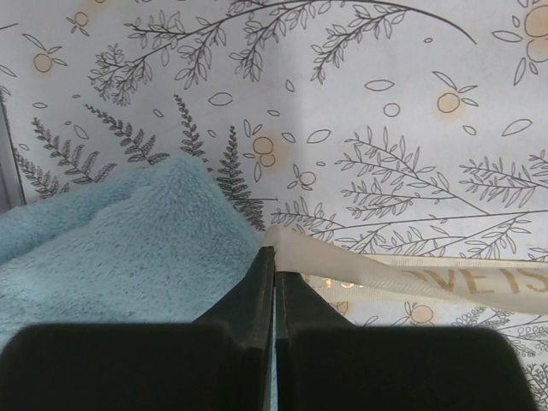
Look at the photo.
Q1. how far away is the point at [80, 164] from the camera in this shot
Answer in a sentence.
A1. From where the picture was taken, the point at [80, 164] is about 178 mm away.

Q2. How much distance separates the camera from the point at [294, 213]? Answer in a sentence.
A2. The estimated depth of the point at [294, 213] from the camera is 169 mm.

Q3. What's the distance from my viewpoint to the point at [110, 182]? Answer in a sentence.
A3. Relative to the camera, the point at [110, 182] sits at a depth of 159 mm.

Q4. Roughly how far is the point at [13, 119] from the point at [80, 164] in the actual scene? Answer in a sentence.
A4. The direct distance between the point at [13, 119] and the point at [80, 164] works out to 38 mm.

Q5. Find the distance between the point at [500, 201] and the camera. Tell me briefly.
A5. The depth of the point at [500, 201] is 155 mm.

Q6. Please tell me the depth of the point at [13, 119] as seen from the camera. Answer in a sentence.
A6. In camera coordinates, the point at [13, 119] has a depth of 177 mm.

Q7. Report the depth value at the point at [271, 163]. Answer in a sentence.
A7. In this image, the depth of the point at [271, 163] is roughly 165 mm.

